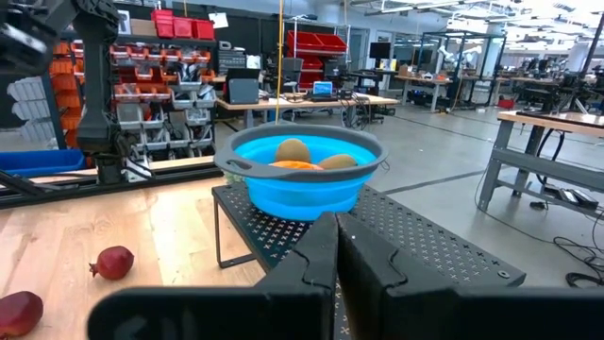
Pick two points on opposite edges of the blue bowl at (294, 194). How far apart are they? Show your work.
Actual size ≈ 15.5 cm
Edge pixels: (225, 169), (370, 175)
Apparent size = √((370 − 225)² + (175 − 169)²) = 145 px
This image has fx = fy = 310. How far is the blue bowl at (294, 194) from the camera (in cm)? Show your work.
Depth = focal length × actual size ÷ apparent size = 310 × 15.5 ÷ 145 = 33.1 cm
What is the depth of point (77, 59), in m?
2.067
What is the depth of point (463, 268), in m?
0.299
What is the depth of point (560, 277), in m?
1.836
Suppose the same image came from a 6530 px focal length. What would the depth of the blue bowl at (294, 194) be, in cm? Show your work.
Depth = focal length × actual size ÷ apparent size = 6530 × 15.5 ÷ 145 = 698.0 cm
